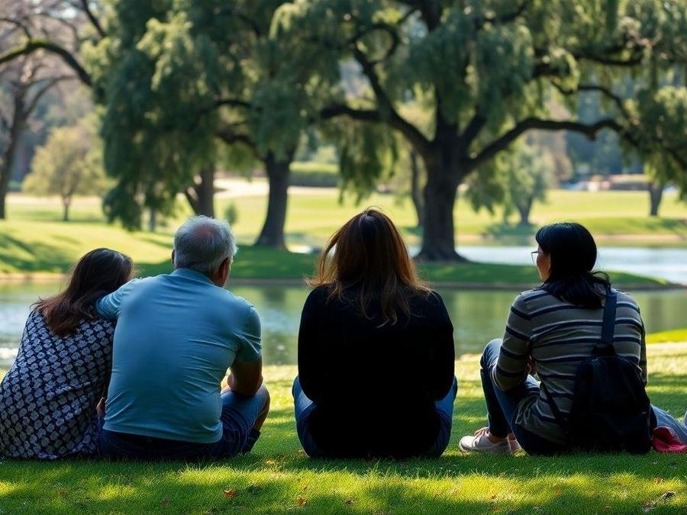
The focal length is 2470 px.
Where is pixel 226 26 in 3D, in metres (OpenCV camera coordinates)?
(-3.22, -6.35, 67.72)

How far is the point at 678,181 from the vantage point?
64.7 meters

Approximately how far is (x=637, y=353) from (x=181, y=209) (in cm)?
6656

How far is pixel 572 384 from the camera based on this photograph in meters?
10.7

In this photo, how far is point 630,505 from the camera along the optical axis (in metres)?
9.03

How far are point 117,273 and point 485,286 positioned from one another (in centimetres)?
5101

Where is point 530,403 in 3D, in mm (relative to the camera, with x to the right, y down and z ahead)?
(846, 661, 11150)

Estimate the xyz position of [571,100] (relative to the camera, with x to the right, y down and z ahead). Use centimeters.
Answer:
(629, -434, 6819)

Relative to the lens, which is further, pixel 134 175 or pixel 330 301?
pixel 134 175

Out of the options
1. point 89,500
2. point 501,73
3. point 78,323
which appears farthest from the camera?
point 501,73

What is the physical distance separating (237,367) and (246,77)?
58217 mm

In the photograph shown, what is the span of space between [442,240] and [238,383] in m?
60.0

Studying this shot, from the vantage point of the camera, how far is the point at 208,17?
67.1 meters

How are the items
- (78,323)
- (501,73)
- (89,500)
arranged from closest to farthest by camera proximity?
(89,500) → (78,323) → (501,73)

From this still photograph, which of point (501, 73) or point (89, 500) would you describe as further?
point (501, 73)

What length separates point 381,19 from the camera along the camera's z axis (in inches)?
2693

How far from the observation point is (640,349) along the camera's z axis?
10.8 metres

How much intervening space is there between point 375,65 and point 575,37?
19.4 ft

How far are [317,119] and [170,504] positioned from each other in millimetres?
56542

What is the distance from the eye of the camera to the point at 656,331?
41.3 metres

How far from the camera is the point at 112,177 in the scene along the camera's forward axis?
6812 centimetres

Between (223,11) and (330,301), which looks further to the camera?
(223,11)

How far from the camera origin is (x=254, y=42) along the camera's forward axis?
70.6 metres
